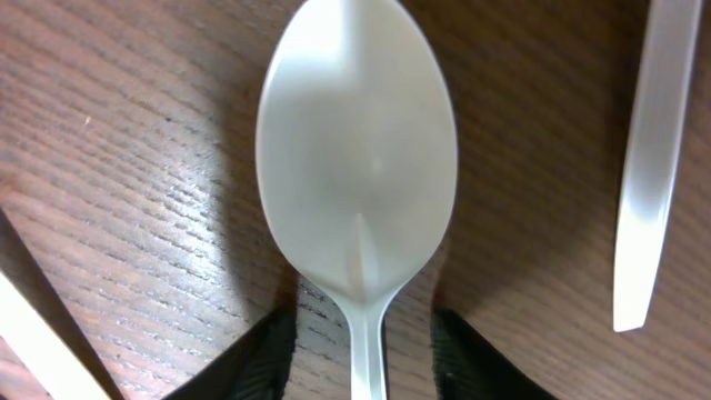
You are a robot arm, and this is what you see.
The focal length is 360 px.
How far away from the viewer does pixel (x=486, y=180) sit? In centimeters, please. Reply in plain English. The range from the camera to pixel (x=486, y=180) is 8.1 cm.
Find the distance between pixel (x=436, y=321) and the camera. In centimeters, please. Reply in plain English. The depth of pixel (x=436, y=321) is 8.8 cm.
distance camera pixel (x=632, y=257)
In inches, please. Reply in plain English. The depth of pixel (x=632, y=257) is 3.5 in.
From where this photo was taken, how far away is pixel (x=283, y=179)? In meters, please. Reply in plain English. From where the picture was taken, pixel (x=283, y=179) is about 0.070 m away.
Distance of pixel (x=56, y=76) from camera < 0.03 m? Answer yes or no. No.
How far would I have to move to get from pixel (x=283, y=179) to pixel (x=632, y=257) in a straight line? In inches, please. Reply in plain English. The direct distance between pixel (x=283, y=179) and pixel (x=632, y=257) works out to 3.5 in.
